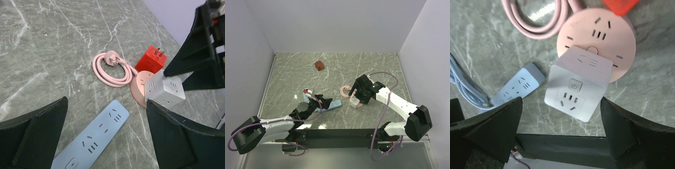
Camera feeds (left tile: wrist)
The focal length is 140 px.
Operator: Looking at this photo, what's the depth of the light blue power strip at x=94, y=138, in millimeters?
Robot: The light blue power strip at x=94, y=138 sits about 214 mm away.
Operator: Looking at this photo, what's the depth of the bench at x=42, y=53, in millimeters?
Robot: The bench at x=42, y=53 sits about 285 mm away.
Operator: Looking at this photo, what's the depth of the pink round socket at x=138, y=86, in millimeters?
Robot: The pink round socket at x=138, y=86 sits about 322 mm away.
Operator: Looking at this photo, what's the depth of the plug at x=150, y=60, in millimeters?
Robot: The plug at x=150, y=60 sits about 361 mm away.
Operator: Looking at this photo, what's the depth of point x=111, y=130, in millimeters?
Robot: Point x=111, y=130 sits about 235 mm away.
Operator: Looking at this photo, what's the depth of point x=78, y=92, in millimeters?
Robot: Point x=78, y=92 sits about 275 mm away.
